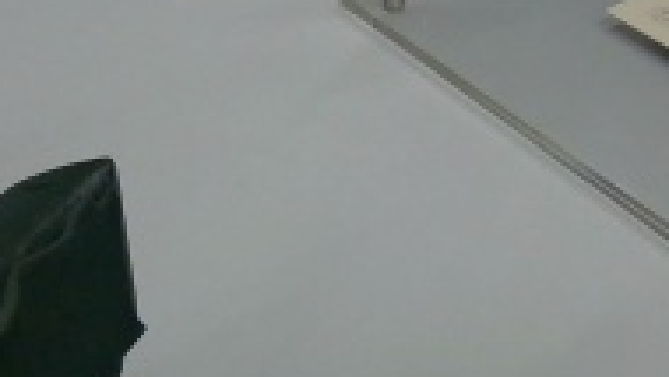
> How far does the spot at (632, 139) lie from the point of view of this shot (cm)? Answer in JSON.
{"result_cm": 22.5}
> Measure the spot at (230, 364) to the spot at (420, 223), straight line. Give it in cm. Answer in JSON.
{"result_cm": 6.3}
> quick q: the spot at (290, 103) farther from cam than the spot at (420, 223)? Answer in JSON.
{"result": true}
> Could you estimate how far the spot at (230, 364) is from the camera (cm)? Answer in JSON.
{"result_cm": 16.5}
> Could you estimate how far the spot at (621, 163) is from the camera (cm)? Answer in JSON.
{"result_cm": 21.7}
